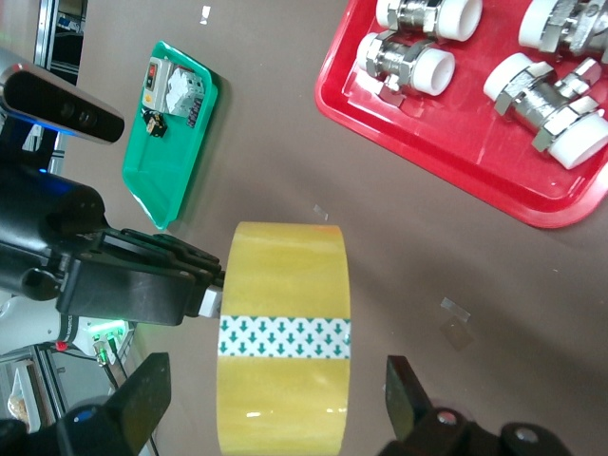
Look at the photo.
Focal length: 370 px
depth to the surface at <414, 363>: 16.2 inches.
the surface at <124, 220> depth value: 37.3 inches.
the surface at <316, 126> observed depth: 20.0 inches.
